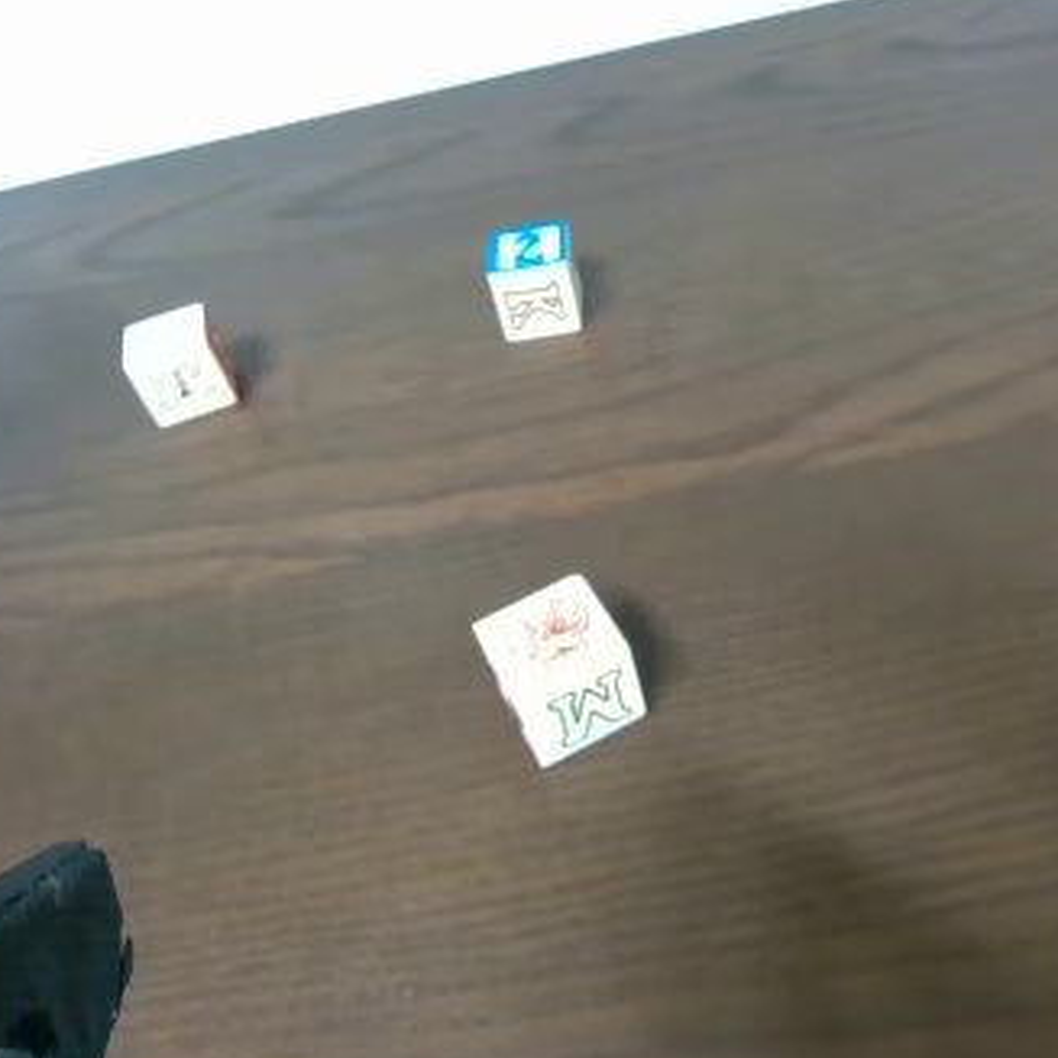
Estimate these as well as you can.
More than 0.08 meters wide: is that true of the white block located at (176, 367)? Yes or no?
no
